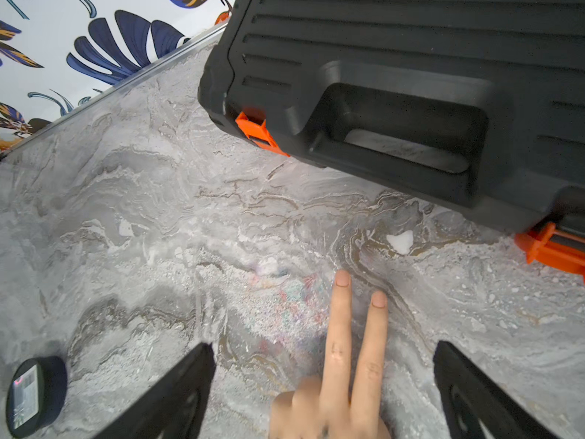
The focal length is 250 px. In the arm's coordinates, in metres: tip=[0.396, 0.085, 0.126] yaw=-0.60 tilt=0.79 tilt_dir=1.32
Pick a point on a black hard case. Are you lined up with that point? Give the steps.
Black hard case: pixel (441, 95)
Where the gripper would land if lowered vertically: (367, 327)
Error right in the picture ≈ 0.058 m
Error up in the picture ≈ 0.128 m
Picture right, in the arm's axes = (cos(yaw), sin(yaw)) = (cos(-0.60), sin(-0.60)) = (0.825, -0.565)
Picture up, in the arm's axes = (-sin(yaw), cos(yaw)) = (0.565, 0.825)
Move = error right × picture right + error up × picture up = 0.058 × (0.825, -0.565) + 0.128 × (0.565, 0.825) = (0.120, 0.073) m
Target = tip + move = (0.396, 0.085) + (0.120, 0.073) = (0.516, 0.158) m
Distance to move = √(0.120² + 0.073²) = 0.140 m
Lined up (within 0.02 m)? 0.140 ≥ 0.02, so no
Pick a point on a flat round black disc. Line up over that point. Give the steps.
Flat round black disc: pixel (35, 396)
Where the gripper would land if lowered vertically: (367, 327)
Error right in the picture ≈ -0.395 m
Error up in the picture ≈ -0.091 m
Picture right, in the arm's axes = (cos(yaw), sin(yaw)) = (cos(-0.60), sin(-0.60)) = (0.825, -0.565)
Picture up, in the arm's axes = (-sin(yaw), cos(yaw)) = (0.565, 0.825)
Move = error right × picture right + error up × picture up = -0.395 × (0.825, -0.565) + (-0.091) × (0.565, 0.825) = (-0.377, 0.148) m
Target = tip + move = (0.396, 0.085) + (-0.377, 0.148) = (0.019, 0.233) m
Distance to move = √((-0.377)² + 0.148²) = 0.405 m
Lined up before the move (within 0.02 m)? 0.405 ≥ 0.02, so no
